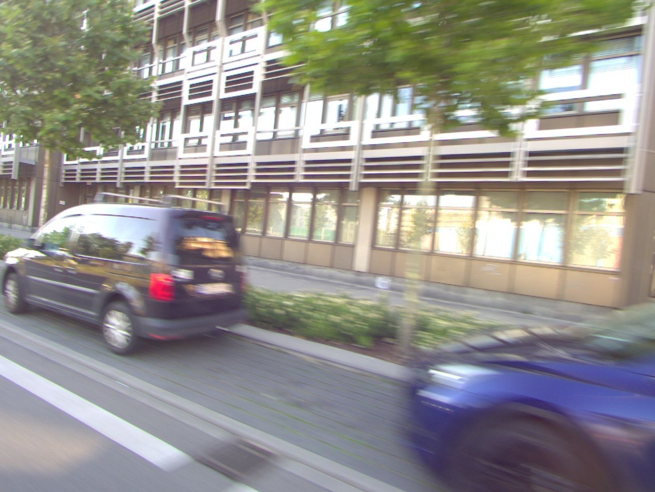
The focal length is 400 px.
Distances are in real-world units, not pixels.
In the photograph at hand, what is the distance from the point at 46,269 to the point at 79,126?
8165 millimetres

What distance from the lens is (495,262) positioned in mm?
12519

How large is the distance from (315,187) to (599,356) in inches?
558

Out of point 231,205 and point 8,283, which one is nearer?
point 8,283

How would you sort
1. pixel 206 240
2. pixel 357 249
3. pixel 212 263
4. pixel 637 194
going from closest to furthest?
pixel 212 263 < pixel 206 240 < pixel 637 194 < pixel 357 249

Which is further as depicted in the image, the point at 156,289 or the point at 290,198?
the point at 290,198

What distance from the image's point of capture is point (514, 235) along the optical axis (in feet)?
40.6

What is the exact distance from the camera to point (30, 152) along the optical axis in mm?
25288

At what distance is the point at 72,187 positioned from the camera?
2662cm

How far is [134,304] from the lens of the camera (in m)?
4.51

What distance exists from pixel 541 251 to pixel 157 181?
17.2 m

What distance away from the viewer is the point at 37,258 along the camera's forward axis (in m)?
5.55

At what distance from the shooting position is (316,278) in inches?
628

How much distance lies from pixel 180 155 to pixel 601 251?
1708 cm

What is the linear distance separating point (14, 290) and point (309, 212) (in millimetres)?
11830

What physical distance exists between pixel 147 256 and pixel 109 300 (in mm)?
957

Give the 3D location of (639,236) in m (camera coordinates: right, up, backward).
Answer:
(8.00, 0.22, -10.88)

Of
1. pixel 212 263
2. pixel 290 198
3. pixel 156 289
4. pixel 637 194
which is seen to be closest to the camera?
pixel 156 289

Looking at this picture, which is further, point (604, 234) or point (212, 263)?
point (604, 234)

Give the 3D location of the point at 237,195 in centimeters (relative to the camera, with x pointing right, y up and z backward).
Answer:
(-431, 229, -1903)

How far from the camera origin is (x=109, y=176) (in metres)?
22.8

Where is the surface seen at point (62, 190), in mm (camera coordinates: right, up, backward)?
(-17684, 3581, -26045)

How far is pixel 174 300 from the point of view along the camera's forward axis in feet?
15.2
